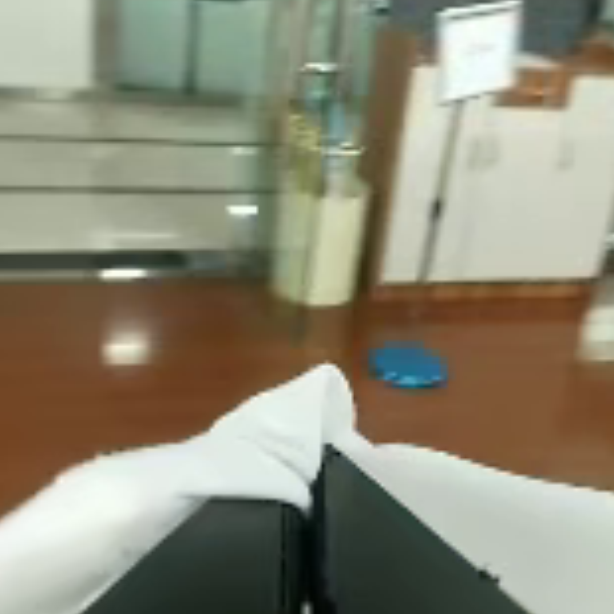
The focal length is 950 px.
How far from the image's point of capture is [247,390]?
8.524ft

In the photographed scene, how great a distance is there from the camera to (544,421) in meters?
2.671

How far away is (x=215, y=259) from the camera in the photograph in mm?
3202

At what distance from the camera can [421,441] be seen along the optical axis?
2.505 meters

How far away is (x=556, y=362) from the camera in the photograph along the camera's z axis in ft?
9.861

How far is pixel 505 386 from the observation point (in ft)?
9.255

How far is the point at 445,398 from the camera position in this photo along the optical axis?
2714mm

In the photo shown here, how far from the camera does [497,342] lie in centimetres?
306.6

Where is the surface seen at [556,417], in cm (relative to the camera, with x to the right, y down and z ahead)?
(71.3, 31.7, 270.4)

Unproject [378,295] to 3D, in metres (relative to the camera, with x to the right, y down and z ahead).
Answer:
(0.241, -0.040, 3.223)

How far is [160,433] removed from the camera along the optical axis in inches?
92.72
